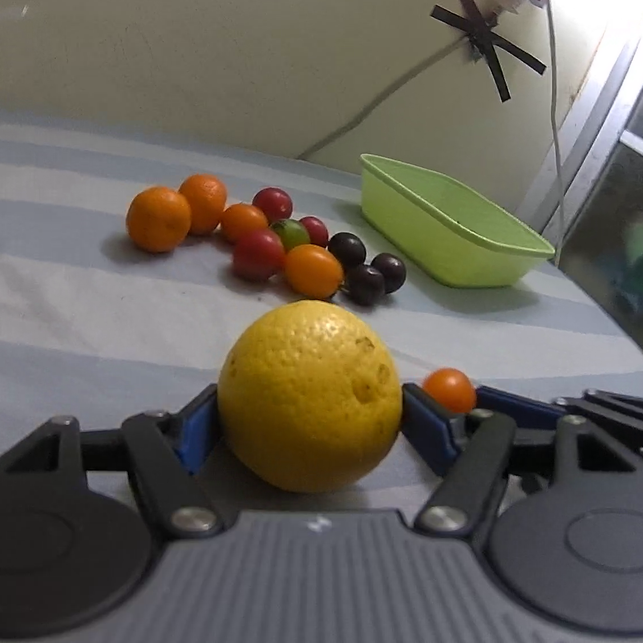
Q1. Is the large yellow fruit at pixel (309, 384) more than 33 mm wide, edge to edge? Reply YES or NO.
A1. YES

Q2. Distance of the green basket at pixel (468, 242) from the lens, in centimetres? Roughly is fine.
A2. 30 cm

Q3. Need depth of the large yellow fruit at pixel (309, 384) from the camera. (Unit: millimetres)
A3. 114 mm

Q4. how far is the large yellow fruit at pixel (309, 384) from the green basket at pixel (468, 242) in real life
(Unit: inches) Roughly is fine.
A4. 9 in

